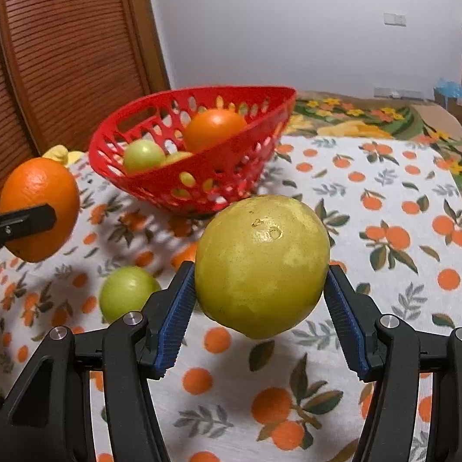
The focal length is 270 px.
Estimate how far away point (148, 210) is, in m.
0.304
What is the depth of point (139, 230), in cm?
27.8
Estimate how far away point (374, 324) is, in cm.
7.5
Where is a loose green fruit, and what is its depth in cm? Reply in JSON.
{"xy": [127, 292], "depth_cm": 15.7}
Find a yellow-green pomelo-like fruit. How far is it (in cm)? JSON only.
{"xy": [262, 264], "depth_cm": 9.0}
